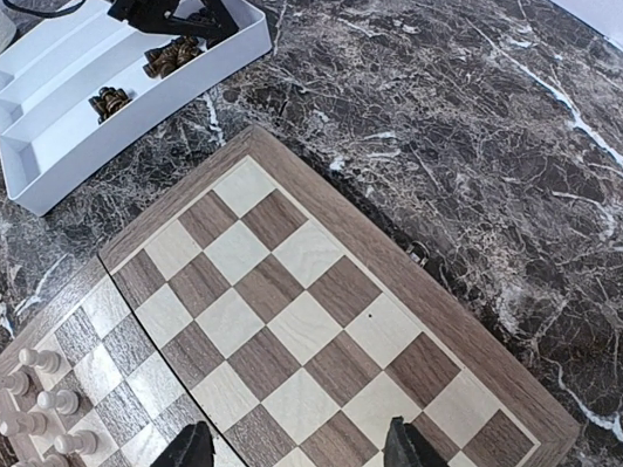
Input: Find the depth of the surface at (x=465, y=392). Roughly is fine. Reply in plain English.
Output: The surface at (x=465, y=392) sits 19 cm from the camera.
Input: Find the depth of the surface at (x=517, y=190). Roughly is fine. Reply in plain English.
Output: The surface at (x=517, y=190) sits 26 cm from the camera.
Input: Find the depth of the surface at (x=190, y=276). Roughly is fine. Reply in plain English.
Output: The surface at (x=190, y=276) sits 23 cm from the camera.
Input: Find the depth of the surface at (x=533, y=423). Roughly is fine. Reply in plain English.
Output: The surface at (x=533, y=423) sits 18 cm from the camera.
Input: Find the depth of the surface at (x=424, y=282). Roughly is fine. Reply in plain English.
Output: The surface at (x=424, y=282) sits 22 cm from the camera.
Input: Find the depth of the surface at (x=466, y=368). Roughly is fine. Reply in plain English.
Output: The surface at (x=466, y=368) sits 19 cm from the camera.
